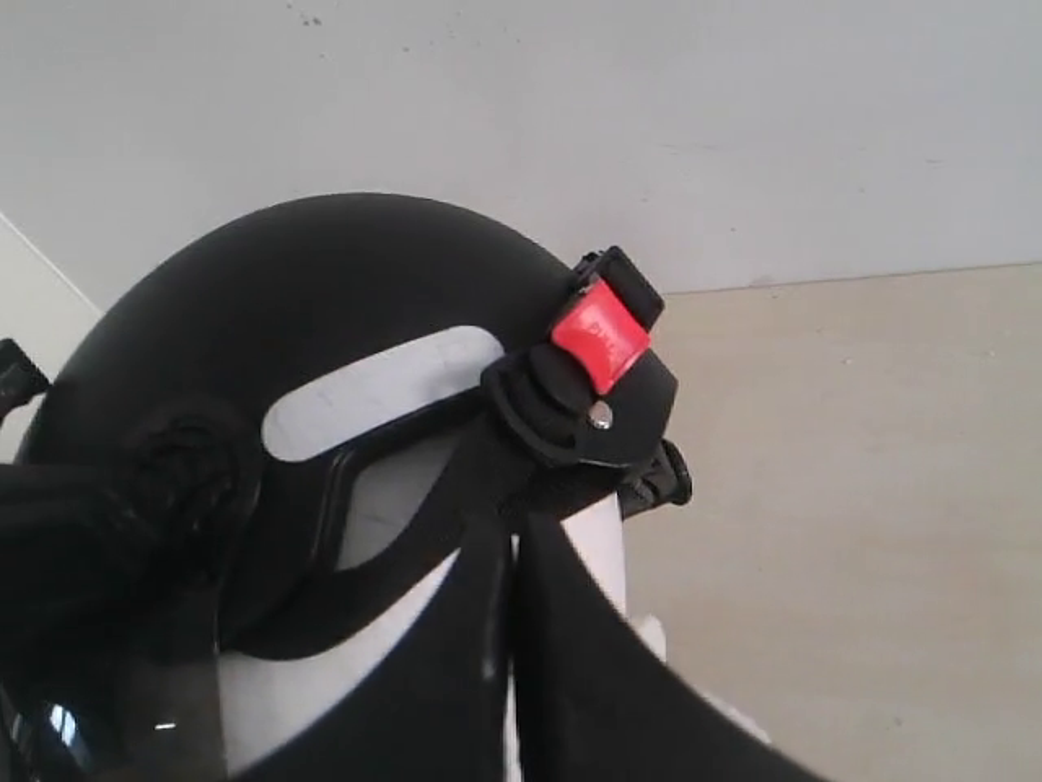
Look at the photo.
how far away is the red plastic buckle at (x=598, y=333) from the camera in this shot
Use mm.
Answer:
214 mm
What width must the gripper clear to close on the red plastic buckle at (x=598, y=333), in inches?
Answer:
0.9 in
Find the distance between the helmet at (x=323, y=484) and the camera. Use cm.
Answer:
18.8 cm
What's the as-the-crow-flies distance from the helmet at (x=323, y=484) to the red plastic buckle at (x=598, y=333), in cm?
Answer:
8.0 cm
